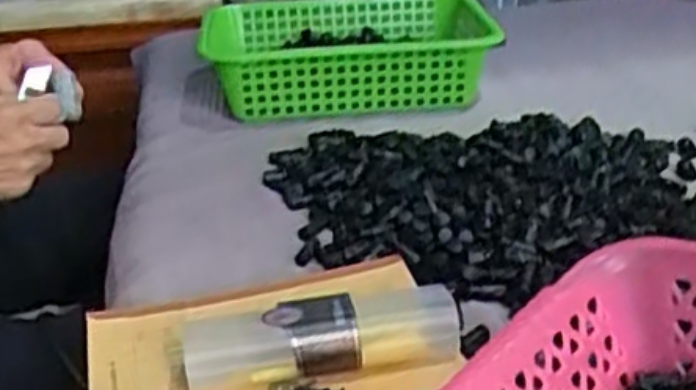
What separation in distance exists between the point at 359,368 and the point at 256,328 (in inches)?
2.47

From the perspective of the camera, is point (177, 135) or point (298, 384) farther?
point (177, 135)

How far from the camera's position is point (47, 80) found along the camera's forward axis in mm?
774

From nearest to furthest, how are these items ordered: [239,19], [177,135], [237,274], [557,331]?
1. [557,331]
2. [237,274]
3. [177,135]
4. [239,19]

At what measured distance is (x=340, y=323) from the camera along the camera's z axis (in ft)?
1.775

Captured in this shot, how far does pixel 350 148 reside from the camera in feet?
2.672

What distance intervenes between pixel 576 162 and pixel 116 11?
1.107 m

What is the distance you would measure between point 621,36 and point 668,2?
194 mm

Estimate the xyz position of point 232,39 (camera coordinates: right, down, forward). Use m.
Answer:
(-0.126, -0.169, 1.045)

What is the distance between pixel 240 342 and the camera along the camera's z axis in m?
0.536

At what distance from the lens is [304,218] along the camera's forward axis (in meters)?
0.759

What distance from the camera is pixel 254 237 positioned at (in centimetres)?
74.4

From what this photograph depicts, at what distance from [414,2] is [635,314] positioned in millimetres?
677

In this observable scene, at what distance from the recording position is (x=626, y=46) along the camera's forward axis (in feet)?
3.607

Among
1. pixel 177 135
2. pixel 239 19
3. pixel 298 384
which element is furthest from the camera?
pixel 239 19

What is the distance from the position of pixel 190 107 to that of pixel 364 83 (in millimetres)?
191

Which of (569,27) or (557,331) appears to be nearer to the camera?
(557,331)

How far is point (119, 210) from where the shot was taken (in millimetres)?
800

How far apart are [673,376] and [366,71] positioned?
530 millimetres

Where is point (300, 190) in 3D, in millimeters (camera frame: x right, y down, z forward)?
(-39, -4, 790)

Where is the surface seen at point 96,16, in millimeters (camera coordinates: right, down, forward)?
(-444, -315, 1687)

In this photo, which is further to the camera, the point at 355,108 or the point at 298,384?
the point at 355,108

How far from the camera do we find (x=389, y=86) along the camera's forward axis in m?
0.938
